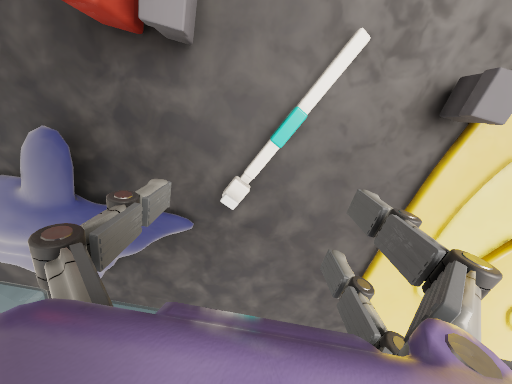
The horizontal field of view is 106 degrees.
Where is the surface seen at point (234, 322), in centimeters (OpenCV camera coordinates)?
(-0.4, 2.5, 3.6)

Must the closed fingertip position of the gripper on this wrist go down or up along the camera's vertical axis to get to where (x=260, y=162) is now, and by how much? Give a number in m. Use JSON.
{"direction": "up", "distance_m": 0.054}

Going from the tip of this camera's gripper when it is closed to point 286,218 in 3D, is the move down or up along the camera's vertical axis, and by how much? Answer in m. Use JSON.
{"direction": "down", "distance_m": 0.024}

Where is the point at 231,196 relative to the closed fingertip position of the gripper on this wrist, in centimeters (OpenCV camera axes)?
(-3.3, -1.0, 11.5)

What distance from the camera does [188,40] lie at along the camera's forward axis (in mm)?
199

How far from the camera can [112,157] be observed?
0.855 ft

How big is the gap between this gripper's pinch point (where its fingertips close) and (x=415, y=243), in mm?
93

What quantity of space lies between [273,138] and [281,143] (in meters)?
0.012

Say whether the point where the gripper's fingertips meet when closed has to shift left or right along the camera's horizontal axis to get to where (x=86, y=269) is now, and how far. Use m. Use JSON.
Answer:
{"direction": "left", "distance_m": 0.055}

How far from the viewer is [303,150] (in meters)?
0.255

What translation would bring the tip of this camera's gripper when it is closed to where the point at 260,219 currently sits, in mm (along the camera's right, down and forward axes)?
(6, 26, 148)

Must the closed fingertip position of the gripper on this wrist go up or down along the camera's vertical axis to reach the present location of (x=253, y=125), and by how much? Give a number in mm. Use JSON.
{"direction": "up", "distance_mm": 100}

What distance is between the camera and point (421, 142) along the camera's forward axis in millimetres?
249

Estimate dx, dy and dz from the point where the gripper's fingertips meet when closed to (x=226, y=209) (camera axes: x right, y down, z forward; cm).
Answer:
(-4.4, 1.0, 14.2)

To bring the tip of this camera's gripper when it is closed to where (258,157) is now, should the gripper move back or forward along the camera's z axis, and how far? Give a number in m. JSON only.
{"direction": "forward", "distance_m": 0.101}

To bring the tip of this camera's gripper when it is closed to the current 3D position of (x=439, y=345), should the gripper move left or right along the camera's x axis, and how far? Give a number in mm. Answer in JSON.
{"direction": "right", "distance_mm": 34}

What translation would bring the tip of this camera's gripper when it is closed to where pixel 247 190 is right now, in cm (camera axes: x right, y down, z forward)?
(-1.2, -1.8, 11.1)

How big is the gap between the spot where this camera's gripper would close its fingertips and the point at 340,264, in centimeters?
7.2

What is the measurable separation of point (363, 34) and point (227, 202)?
0.236 m
